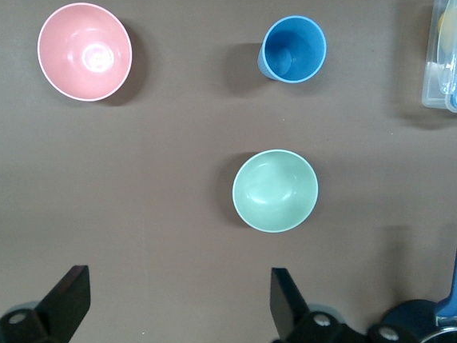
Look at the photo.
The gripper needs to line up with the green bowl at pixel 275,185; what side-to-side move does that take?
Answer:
13.9 centimetres right
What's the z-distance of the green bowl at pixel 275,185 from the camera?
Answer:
53.7 centimetres
